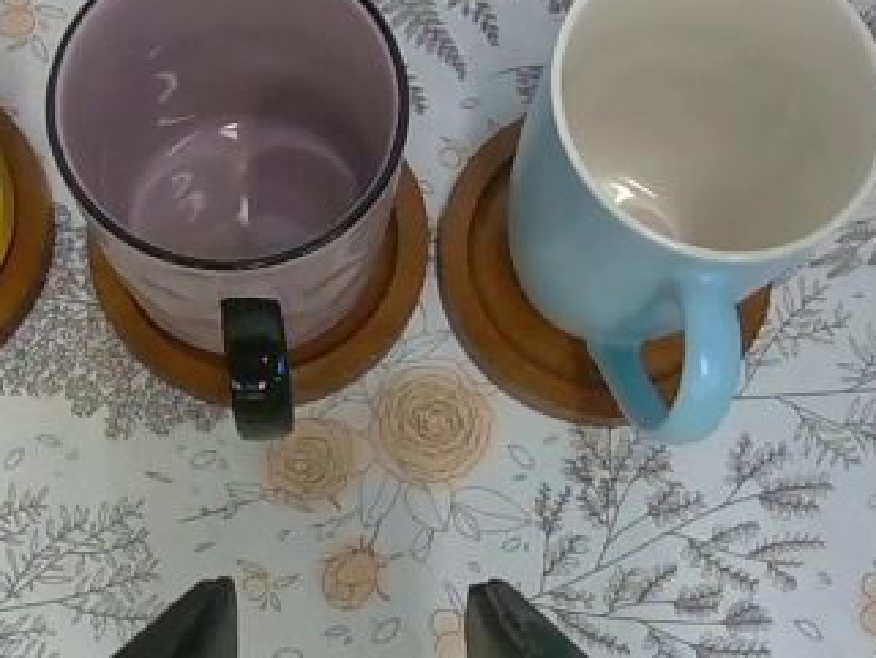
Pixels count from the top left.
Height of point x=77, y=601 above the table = 0.0 centimetres.
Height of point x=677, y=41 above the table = 8.1 centimetres.
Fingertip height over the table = 18.5 centimetres.
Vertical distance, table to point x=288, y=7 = 7.9 centimetres.
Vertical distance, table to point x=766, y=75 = 8.4 centimetres.
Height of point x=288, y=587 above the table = 0.0 centimetres.
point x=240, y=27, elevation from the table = 6.7 centimetres.
